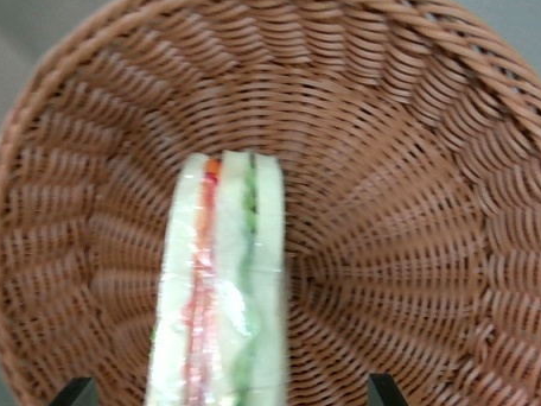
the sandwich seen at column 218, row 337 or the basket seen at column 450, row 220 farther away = the basket
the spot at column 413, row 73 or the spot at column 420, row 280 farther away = the spot at column 420, row 280
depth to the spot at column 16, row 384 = 23.6 centimetres
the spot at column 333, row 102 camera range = 23.3 centimetres
